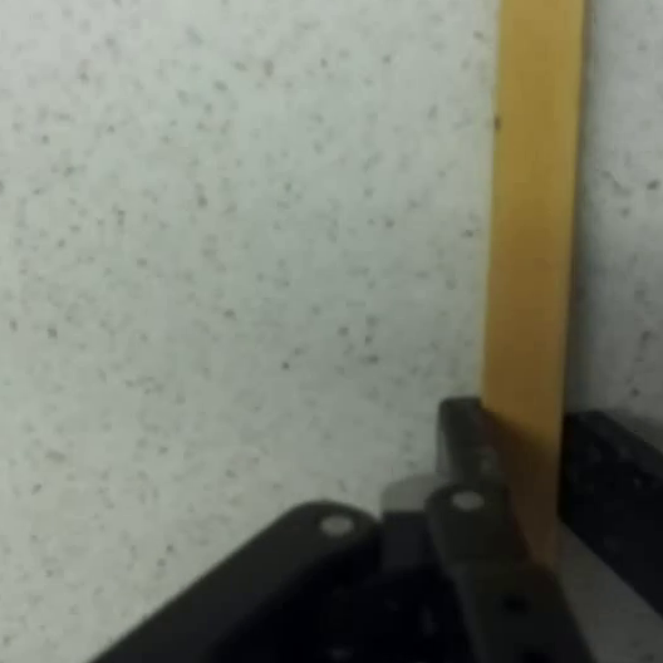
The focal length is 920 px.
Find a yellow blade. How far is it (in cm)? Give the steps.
Position in the image: (539, 10)
Endpoints: (491, 222), (573, 226)
Size in pixels = √((573 - 491)² + (226 - 222)²) = 82 px
Real size ≈ 1.4 cm
Depth = focal length · real size / size in pixels = 920 · 1.4 / 82 = 15.7 cm
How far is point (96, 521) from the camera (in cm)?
18.4
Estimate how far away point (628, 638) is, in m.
0.179
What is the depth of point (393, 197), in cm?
15.9
